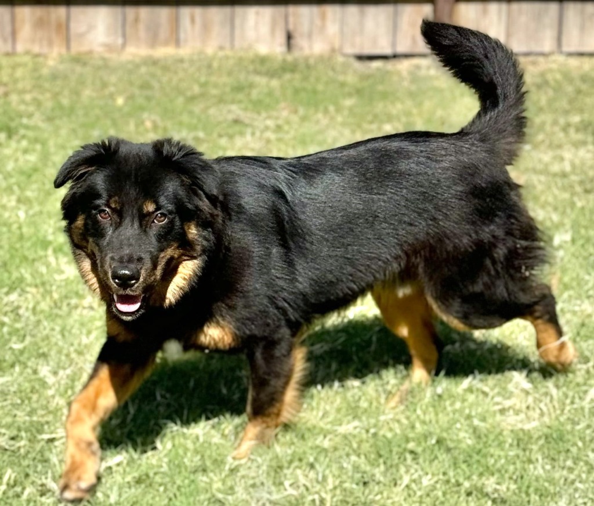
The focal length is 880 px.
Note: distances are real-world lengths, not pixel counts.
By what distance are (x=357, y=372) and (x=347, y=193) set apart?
1294mm

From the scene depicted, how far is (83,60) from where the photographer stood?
11.0m

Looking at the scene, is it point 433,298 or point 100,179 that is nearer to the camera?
point 100,179

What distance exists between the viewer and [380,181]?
460 centimetres

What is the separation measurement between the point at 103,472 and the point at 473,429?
1.90 metres

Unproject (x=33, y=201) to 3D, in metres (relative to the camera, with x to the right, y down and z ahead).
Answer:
(-2.13, -0.42, 7.13)

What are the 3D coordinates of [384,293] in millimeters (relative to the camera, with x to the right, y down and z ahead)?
(500, 231, 5051)

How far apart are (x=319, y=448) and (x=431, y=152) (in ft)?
5.41

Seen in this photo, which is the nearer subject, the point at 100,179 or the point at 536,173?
the point at 100,179

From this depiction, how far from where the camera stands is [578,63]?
37.4 ft

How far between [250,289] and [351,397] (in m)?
1.08

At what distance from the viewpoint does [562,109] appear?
10.1 metres

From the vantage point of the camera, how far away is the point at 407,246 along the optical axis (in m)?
4.68

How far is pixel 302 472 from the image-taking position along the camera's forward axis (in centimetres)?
427

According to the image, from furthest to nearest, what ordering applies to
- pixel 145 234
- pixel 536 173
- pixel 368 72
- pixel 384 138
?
1. pixel 368 72
2. pixel 536 173
3. pixel 384 138
4. pixel 145 234

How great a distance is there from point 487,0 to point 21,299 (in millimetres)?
7851

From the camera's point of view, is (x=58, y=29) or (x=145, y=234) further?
(x=58, y=29)

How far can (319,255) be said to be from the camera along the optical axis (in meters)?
4.59

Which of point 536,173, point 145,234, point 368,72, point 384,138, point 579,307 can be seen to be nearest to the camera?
point 145,234

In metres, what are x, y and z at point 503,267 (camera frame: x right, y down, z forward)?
(1.14, 0.08, 4.87)

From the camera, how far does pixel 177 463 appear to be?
172 inches

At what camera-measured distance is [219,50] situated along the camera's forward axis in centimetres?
1143

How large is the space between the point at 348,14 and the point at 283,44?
3.02 ft
